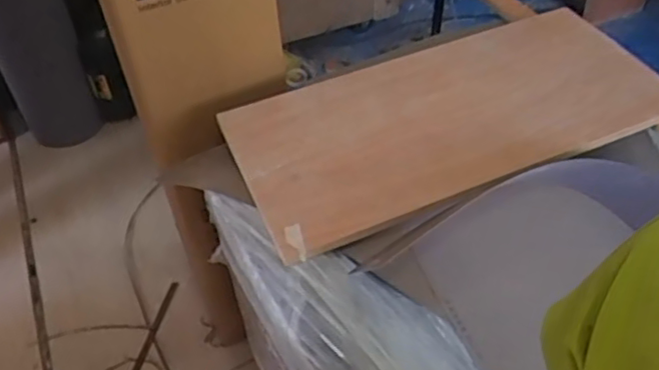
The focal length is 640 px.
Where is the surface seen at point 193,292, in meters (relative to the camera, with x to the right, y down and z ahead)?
(-0.364, 0.289, 1.731)

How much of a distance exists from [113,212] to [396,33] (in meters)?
1.37

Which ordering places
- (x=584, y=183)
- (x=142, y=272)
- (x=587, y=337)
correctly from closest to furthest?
1. (x=587, y=337)
2. (x=584, y=183)
3. (x=142, y=272)

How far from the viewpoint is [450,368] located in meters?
0.86

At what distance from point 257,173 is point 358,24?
1.62 meters

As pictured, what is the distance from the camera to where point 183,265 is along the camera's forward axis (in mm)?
1772

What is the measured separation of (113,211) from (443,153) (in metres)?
1.20

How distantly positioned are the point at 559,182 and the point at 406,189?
0.29m

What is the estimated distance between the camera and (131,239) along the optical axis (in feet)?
6.08

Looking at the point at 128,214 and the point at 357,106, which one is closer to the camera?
the point at 357,106

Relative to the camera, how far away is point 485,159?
0.99 metres

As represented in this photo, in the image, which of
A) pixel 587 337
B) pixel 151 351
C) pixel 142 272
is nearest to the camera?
pixel 587 337

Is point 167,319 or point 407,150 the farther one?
point 167,319

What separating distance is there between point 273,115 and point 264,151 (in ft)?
0.31

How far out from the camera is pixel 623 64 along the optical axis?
115.9cm

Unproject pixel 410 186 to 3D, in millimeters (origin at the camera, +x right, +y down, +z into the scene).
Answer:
(122, 2, 954)

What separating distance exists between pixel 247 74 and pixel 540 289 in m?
0.62

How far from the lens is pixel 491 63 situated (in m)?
1.15

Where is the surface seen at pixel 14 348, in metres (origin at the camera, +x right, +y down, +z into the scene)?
(-0.767, 0.399, 1.591)

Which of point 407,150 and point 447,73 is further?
point 447,73

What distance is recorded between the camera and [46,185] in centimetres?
196.8

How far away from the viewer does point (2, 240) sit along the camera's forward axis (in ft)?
6.08

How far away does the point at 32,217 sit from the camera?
1918 mm
